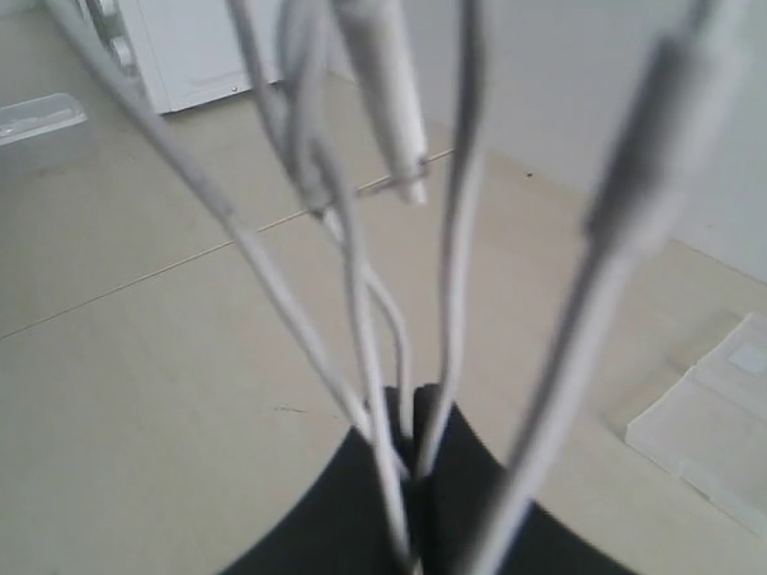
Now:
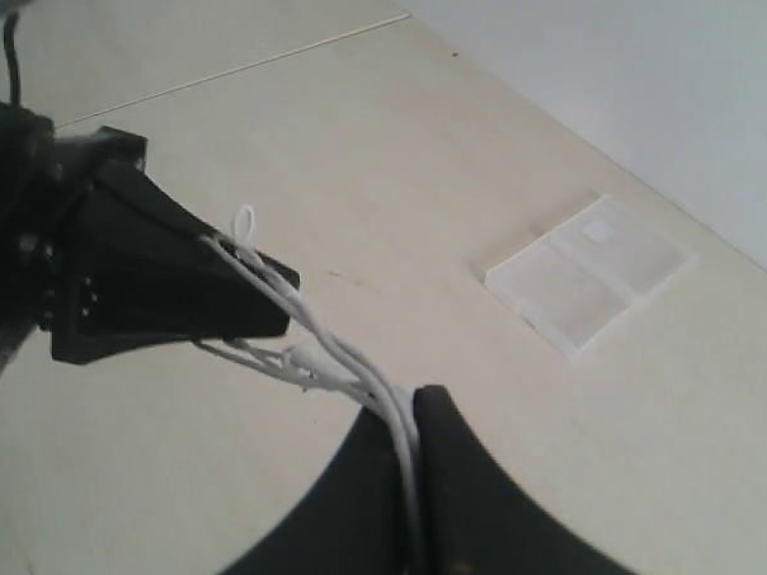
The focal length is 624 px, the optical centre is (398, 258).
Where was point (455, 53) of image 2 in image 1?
[529, 174]
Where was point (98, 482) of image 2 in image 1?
out of view
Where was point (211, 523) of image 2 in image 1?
out of view
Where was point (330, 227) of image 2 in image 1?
[422, 380]
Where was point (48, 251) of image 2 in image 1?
moved
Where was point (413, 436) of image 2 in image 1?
on the gripper
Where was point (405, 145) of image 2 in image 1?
[494, 275]
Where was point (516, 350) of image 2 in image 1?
[692, 533]
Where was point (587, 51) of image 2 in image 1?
[693, 153]
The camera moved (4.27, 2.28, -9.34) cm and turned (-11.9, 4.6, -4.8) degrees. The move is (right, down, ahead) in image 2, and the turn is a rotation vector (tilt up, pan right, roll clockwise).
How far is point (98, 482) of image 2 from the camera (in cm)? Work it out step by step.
In image 1: out of view, so can't triangulate
Estimated depth ≈ 46.6 cm
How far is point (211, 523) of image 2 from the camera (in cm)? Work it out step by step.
In image 1: out of view, so can't triangulate
Estimated depth ≈ 45.0 cm
